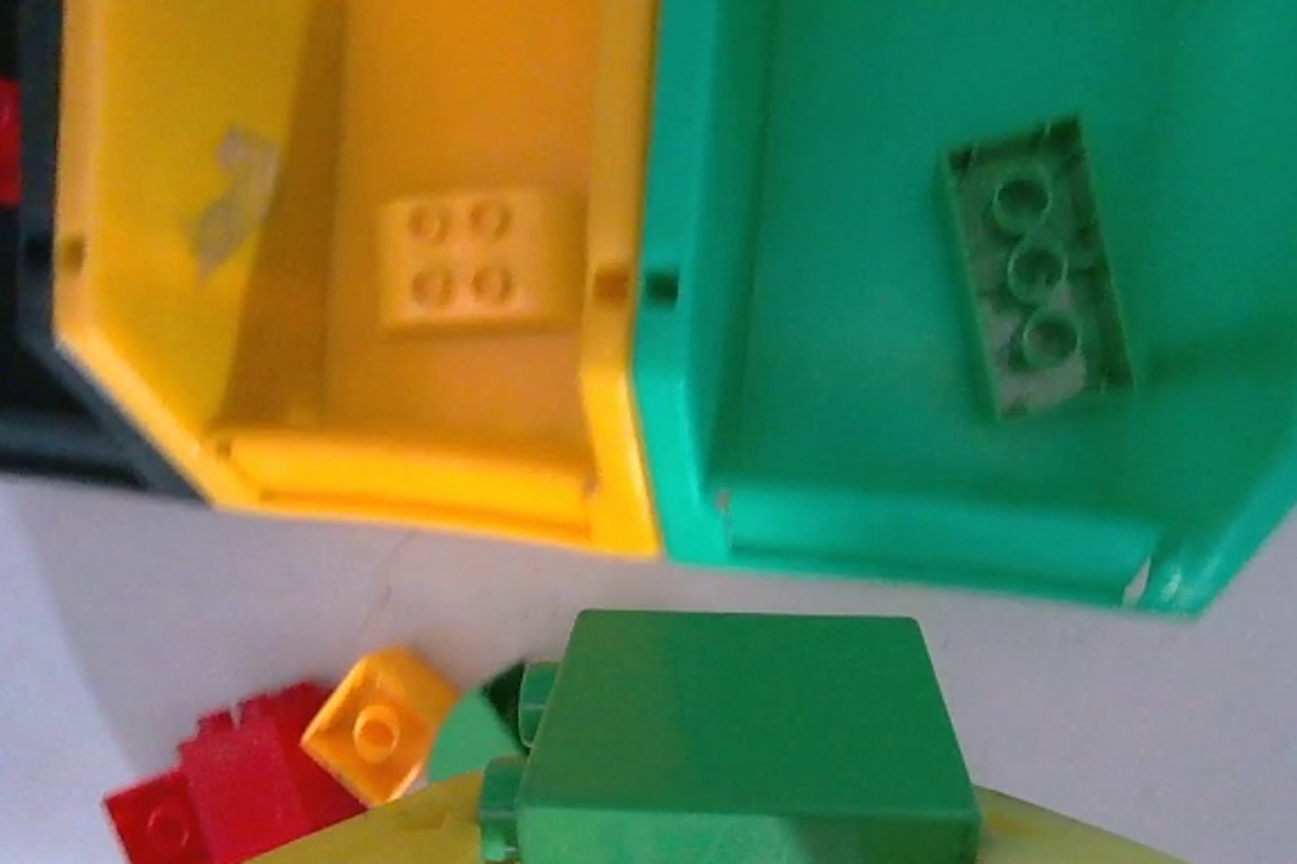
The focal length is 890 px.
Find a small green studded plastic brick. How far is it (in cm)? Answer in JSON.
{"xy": [750, 824], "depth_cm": 7.3}
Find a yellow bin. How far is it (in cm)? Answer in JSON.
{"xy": [346, 209], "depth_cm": 24.6}
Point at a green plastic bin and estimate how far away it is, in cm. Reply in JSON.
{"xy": [865, 400], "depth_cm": 22.8}
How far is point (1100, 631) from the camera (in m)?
0.225
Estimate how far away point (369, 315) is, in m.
0.248
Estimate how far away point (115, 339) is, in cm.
18.2
